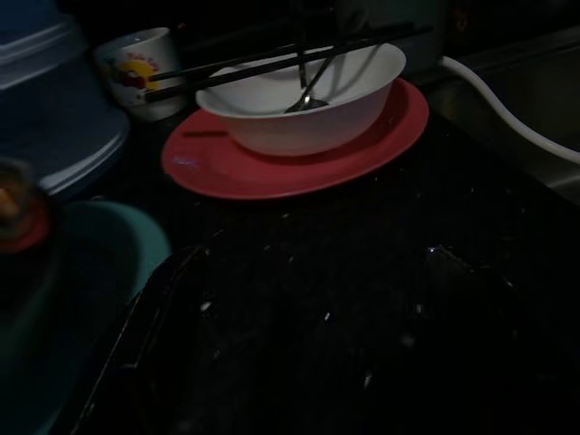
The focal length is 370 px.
**Question:** depth from camera for the pink plate at (290, 164)
Answer in a sentence.
**Answer:** In camera coordinates, the pink plate at (290, 164) has a depth of 28.1cm.

**Question:** Give the depth of pixel (141, 38) relative to the camera. Answer in a sentence.
**Answer:** The distance from the camera to pixel (141, 38) is 42.4cm.

**Question:** Give the depth of pixel (392, 285) relative to the camera. Answer in a sentence.
**Answer:** The camera is separated from pixel (392, 285) by 18.1cm.

